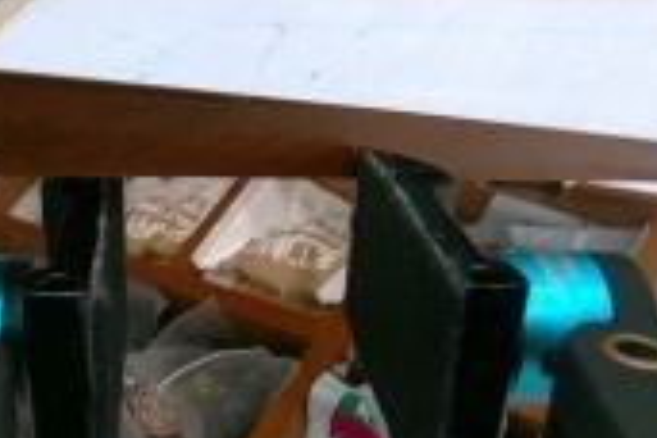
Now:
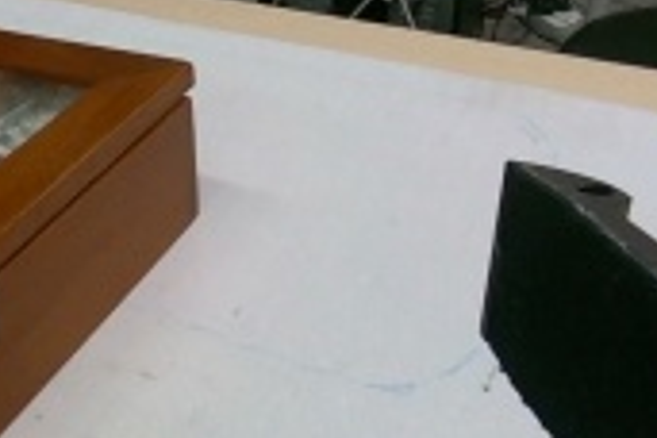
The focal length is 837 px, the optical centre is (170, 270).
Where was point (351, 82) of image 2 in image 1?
out of view
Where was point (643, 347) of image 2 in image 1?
on the gripper
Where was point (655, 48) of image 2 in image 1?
out of view
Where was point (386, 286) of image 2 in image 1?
out of view
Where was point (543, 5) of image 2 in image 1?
out of view
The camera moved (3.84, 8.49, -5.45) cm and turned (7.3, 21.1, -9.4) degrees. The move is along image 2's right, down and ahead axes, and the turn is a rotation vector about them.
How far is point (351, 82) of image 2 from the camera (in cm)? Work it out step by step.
In image 1: out of view, so can't triangulate
Estimated depth ≈ 39.7 cm
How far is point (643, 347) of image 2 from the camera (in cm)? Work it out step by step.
In image 1: it moves with the camera, so can't triangulate
Estimated depth ≈ 7.8 cm
